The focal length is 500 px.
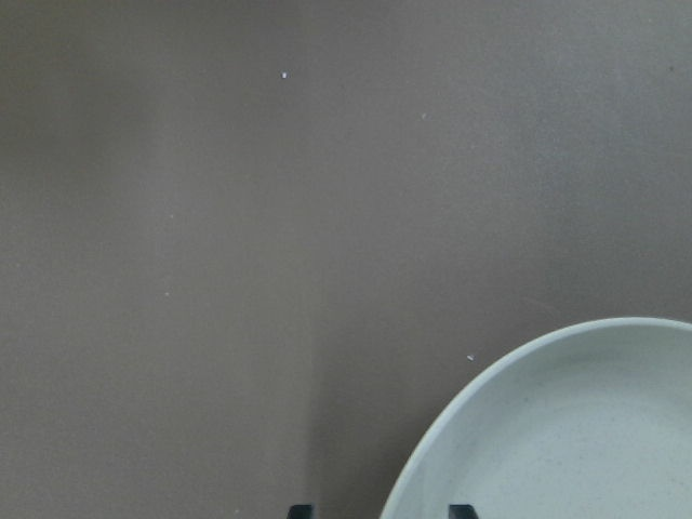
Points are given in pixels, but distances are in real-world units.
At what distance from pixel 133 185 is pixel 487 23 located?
0.168 meters

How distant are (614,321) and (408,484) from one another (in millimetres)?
93

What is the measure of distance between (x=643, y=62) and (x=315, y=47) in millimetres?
154

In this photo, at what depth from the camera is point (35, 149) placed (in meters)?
0.183

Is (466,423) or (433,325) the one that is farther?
(433,325)

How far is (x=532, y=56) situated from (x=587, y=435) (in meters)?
0.161

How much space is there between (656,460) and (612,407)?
0.025 m

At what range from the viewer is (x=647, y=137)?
0.733ft

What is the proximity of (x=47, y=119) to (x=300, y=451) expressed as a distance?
5.97 inches

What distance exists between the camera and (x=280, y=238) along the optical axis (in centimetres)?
18.7

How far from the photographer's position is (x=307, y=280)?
0.185 m

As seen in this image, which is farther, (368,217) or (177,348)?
(368,217)

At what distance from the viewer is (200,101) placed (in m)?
0.197

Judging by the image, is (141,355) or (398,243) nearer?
(141,355)

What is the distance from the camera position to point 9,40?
0.630 ft

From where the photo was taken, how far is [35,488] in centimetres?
15.6

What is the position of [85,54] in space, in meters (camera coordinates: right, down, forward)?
(-0.101, -0.081, 0.195)

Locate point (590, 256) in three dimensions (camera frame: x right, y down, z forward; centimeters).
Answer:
(9.9, -0.2, 20.4)

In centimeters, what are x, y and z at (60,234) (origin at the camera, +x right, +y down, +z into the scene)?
(-10.0, -1.0, 17.6)

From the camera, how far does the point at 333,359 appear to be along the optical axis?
0.586ft

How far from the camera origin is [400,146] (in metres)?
0.204
